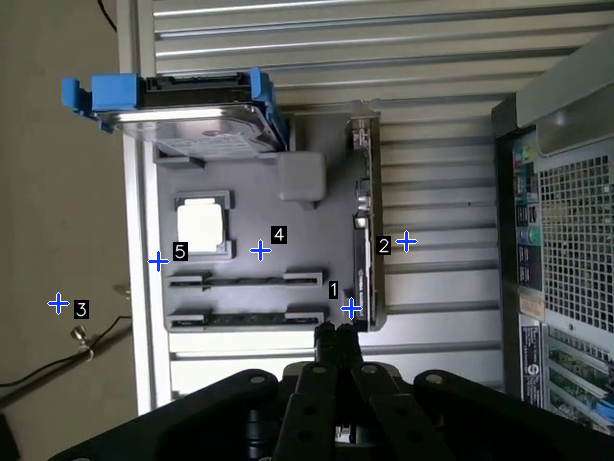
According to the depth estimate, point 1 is 32.1 centimetres from the camera.
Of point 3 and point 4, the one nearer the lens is point 4.
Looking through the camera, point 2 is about 36.4 centimetres away.
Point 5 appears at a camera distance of 37.4 centimetres.
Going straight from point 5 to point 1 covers 19.6 centimetres.
